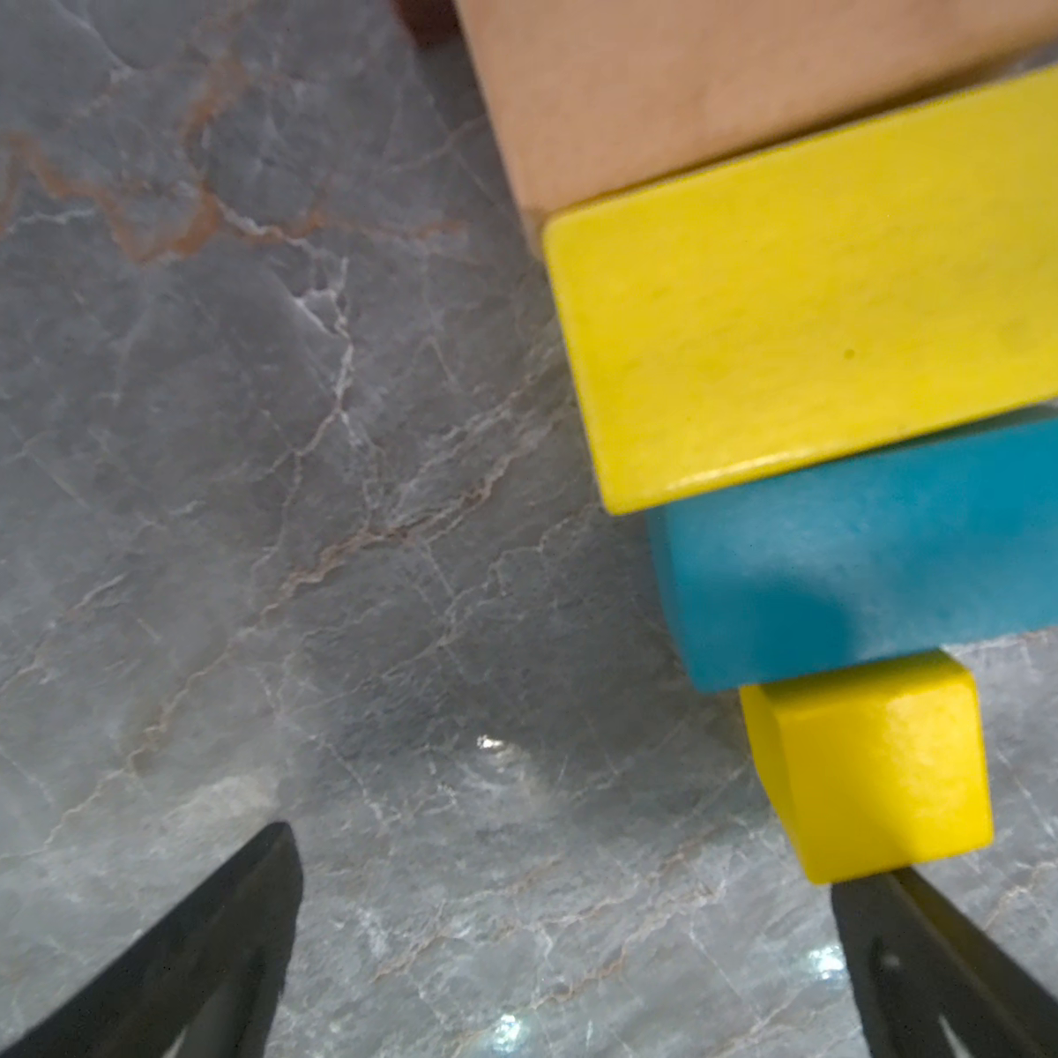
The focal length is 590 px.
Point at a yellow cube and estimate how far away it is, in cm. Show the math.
Location: (864, 740)
Opposite edges: (853, 668), (892, 869)
Size in the image = √((892 - 853)² + (869 - 668)²) = 205 px
True size ≈ 2.5 cm
Distance from the camera = focal length × true size / size in the image = 590 × 2.5 / 205 = 7.2 cm
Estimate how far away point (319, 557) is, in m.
0.10
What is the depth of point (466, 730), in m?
0.10
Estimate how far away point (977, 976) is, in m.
0.06
